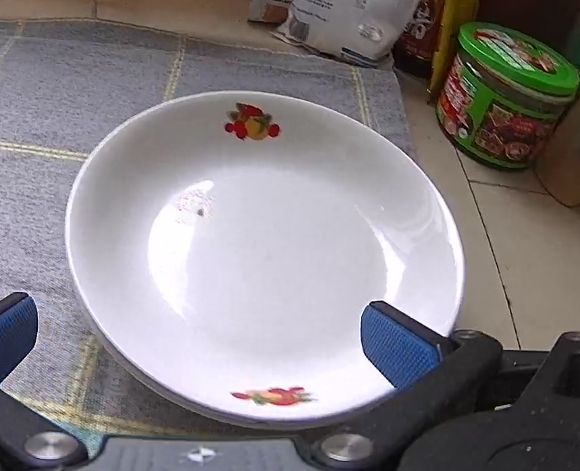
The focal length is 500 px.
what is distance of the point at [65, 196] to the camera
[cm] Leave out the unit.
25.5
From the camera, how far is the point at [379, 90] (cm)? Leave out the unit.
37.5
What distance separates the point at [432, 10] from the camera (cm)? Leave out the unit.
37.6
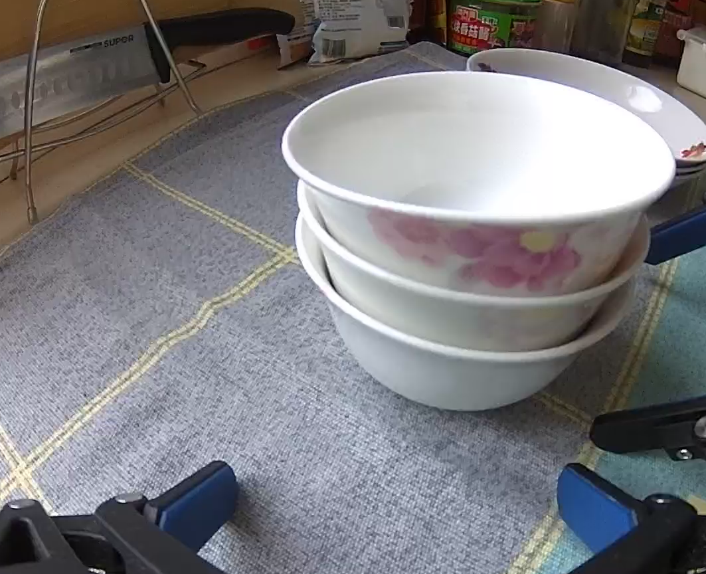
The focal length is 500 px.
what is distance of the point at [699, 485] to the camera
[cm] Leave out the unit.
13.4
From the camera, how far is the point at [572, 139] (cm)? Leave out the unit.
15.3
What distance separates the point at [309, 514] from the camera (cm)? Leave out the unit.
13.7
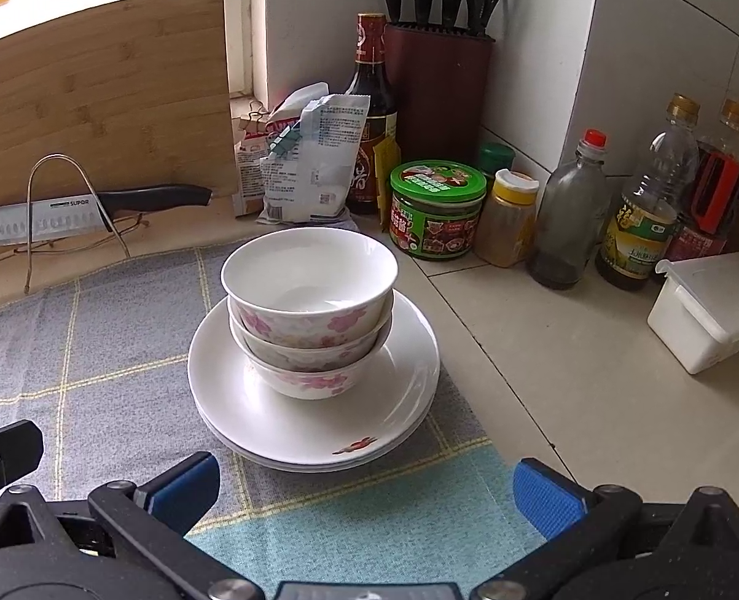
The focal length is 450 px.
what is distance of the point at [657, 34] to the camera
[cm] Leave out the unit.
35.7
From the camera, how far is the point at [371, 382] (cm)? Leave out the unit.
32.3
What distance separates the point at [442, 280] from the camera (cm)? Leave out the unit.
45.7
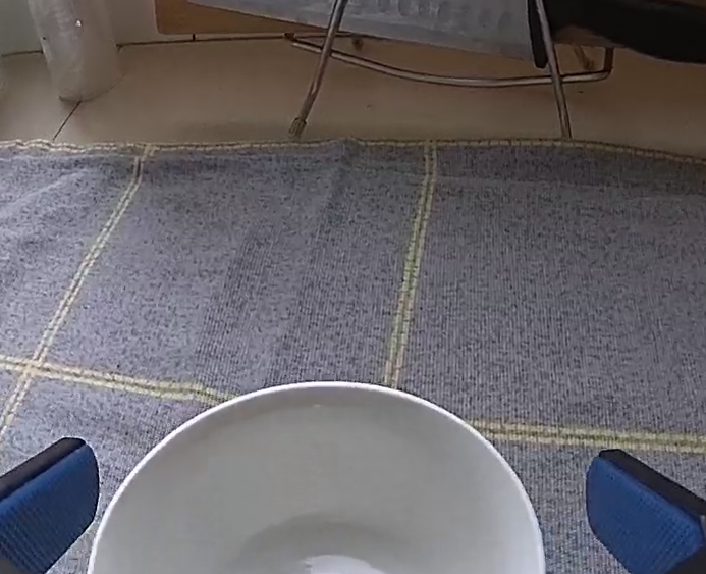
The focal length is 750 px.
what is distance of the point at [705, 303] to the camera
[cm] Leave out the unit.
28.9
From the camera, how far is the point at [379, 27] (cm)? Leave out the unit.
35.3
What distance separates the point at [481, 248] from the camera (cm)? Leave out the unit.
32.3
